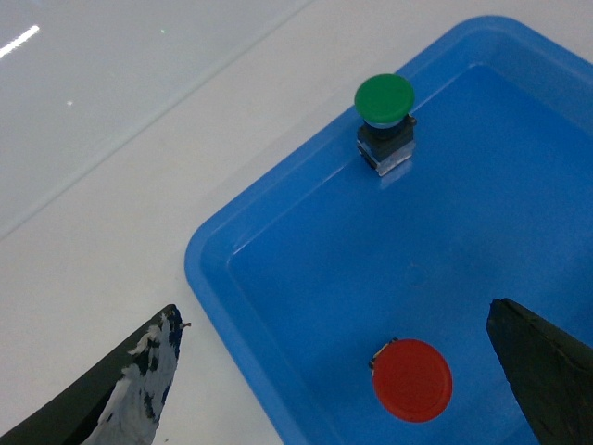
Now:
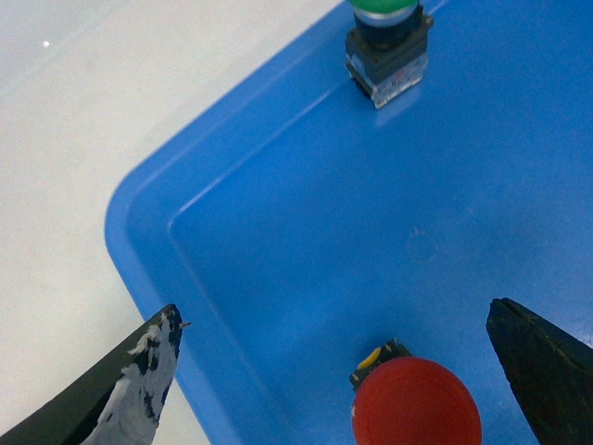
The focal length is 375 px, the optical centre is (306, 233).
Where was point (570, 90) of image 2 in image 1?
[517, 163]
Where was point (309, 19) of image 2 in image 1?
[328, 111]
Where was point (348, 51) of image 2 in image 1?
[359, 138]
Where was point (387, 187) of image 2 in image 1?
[390, 233]
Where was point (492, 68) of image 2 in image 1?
[462, 147]
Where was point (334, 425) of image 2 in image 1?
[356, 409]
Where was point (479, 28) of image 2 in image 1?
[451, 119]
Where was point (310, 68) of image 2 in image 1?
[332, 149]
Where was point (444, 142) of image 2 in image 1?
[429, 200]
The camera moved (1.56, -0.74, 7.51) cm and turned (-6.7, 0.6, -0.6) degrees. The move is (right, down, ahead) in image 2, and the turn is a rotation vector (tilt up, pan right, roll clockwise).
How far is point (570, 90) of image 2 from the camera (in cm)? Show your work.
Match in image 1: (517, 163)
Lens distortion: small
Corrected for the turn = (517, 163) rotated by (6.7, -0.6, 0.6) degrees = (519, 119)
Disparity in x = 519 - 570 = -51 px
Pixels from centre = 519 - 306 = 213 px
Depth = (focal length · move right - pixels from centre · move ahead) / disparity = (375 · 1.56 - 213 · 7.51) / (-51) = (585 - 1599.63) / (-51) = -1014.63 / (-51) = 19.9 cm
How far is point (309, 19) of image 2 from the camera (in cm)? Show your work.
Match in image 1: (328, 111)
Lens distortion: small
Corrected for the turn = (328, 111) rotated by (6.7, -0.6, 0.6) degrees = (327, 61)
Disparity in y = 61 - 19 = 42 px
Pixels from centre = 61 - 233 = -172 px
Depth = (focal length · move down - pixels from centre · move ahead) / disparity = (375 · (-0.74) - (-172) · 7.51) / 42 = (-277.5 - (-1291.72)) / 42 = 1014.22 / 42 = 24.1 cm
